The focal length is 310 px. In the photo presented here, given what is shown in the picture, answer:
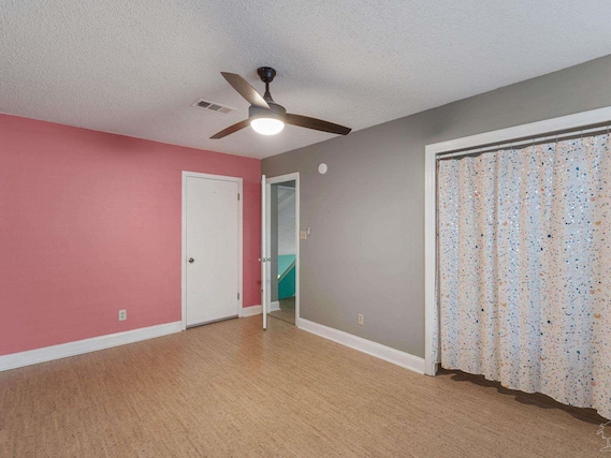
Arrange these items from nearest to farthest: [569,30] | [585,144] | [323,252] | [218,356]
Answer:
[569,30], [585,144], [218,356], [323,252]

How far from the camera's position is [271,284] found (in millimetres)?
5361

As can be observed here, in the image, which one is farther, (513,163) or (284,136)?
(284,136)

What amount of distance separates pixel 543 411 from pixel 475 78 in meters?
2.54

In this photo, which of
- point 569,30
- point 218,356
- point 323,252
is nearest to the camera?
point 569,30

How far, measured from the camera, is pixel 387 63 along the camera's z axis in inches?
85.3

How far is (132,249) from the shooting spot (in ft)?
12.9

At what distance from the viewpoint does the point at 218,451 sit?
1.96 m

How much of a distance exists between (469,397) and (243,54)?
10.1ft

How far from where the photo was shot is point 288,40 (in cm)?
189

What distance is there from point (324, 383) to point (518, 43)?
2.91 meters

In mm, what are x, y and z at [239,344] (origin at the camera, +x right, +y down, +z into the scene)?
(-773, 1376, 3756)

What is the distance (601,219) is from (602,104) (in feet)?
2.49

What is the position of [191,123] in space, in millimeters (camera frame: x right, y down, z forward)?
(-1218, -1129, 3413)

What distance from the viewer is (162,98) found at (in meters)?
2.75

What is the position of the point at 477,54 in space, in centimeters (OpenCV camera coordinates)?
(112, -114, 203)

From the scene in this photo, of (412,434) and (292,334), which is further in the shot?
(292,334)

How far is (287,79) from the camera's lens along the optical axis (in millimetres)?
2395

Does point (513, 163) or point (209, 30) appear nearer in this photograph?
point (209, 30)

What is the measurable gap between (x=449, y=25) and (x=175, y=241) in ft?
12.5

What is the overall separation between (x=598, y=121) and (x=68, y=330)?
509cm

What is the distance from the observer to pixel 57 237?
3.43m

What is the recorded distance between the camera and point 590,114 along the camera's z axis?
6.78ft
